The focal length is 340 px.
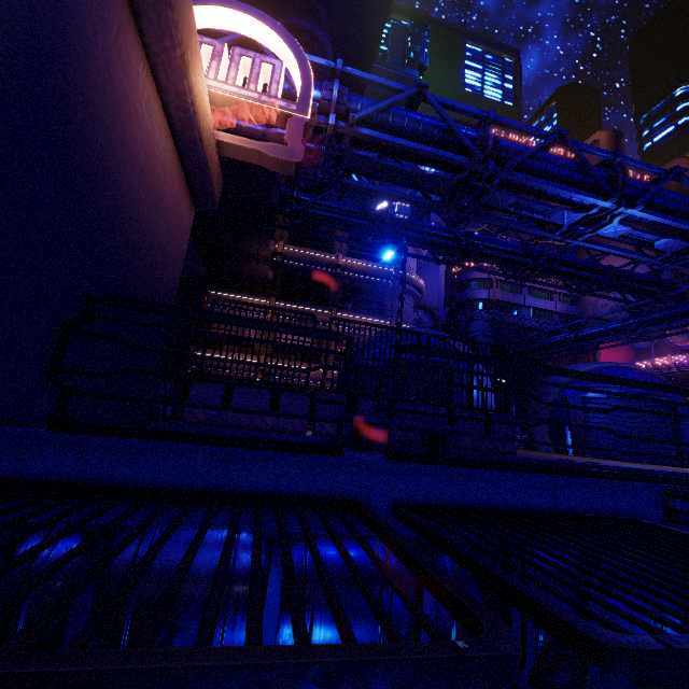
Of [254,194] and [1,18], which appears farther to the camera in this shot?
[254,194]

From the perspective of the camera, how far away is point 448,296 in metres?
49.2

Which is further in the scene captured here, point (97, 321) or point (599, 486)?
point (97, 321)

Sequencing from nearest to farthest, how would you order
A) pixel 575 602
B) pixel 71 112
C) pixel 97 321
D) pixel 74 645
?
pixel 74 645 → pixel 575 602 → pixel 71 112 → pixel 97 321

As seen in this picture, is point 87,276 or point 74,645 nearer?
point 74,645

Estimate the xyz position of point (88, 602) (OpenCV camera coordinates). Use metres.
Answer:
(-2.05, 2.07, 2.77)

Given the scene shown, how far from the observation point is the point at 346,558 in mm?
1902

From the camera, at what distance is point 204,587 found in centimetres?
316

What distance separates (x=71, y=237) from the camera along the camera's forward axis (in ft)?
11.5

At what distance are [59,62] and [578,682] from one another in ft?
25.9

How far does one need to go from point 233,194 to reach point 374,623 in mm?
16762

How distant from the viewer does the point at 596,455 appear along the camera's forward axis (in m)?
17.1

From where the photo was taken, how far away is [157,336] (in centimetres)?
654

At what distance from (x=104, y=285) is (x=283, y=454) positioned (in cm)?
319

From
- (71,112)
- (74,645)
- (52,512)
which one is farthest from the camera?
(71,112)

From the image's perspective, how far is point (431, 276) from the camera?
40875 millimetres

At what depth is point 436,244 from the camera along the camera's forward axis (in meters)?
20.6

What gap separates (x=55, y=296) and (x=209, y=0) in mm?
8759

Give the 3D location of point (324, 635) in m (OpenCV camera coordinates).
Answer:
(-0.19, 2.75, 3.26)

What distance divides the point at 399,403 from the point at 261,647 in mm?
7279

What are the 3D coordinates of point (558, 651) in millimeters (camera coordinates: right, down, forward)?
(2352, 3382, 3791)

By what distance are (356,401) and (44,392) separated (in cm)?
314

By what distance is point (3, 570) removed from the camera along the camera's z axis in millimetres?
1403
